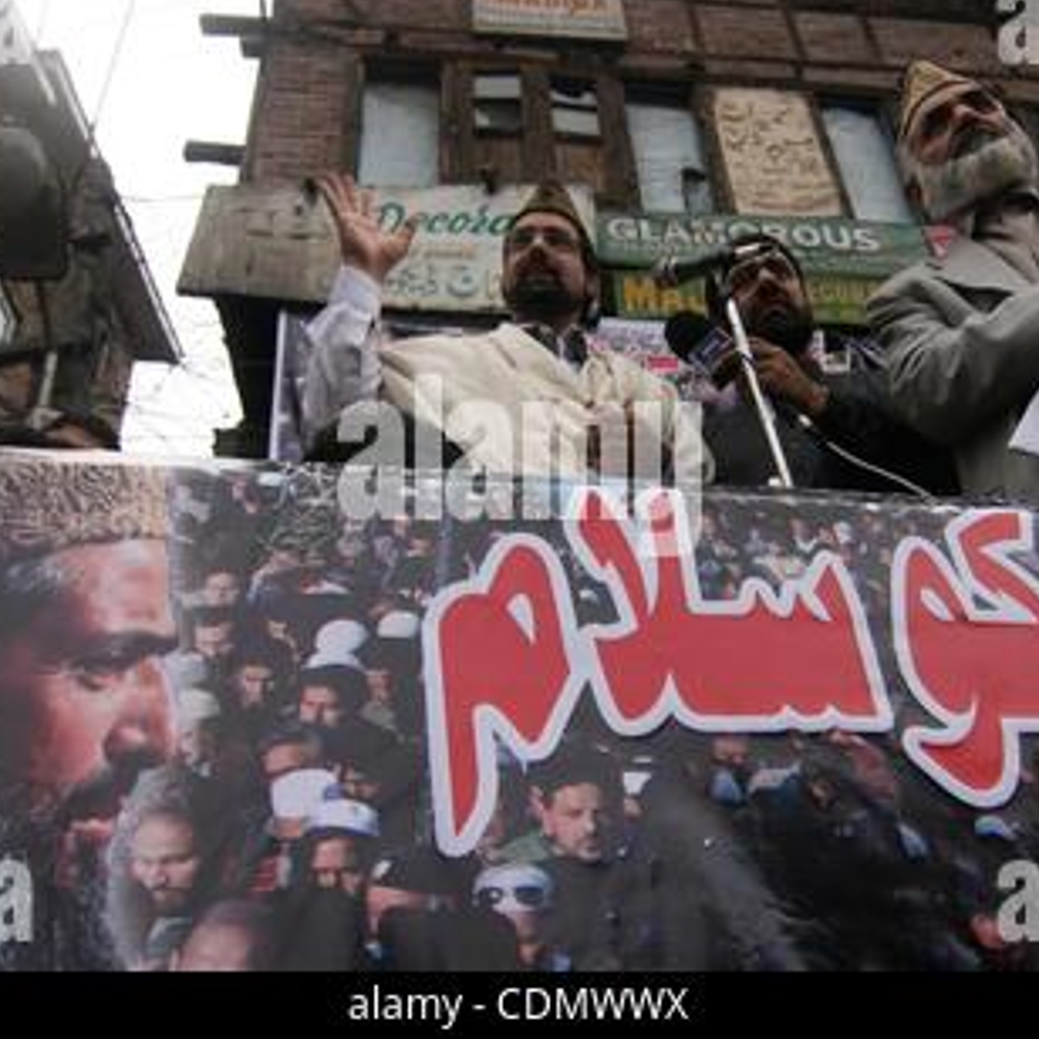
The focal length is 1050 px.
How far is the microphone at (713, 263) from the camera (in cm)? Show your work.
Opposite edges: (654, 279), (773, 241)
Real size across the view: about 31.1 cm
Apparent size = sqrt((773 - 654)^2 + (279 - 241)^2) = 125 px
Depth = focal length * real size / apparent size = 1050 * 31.1 / 125 = 261.2 cm
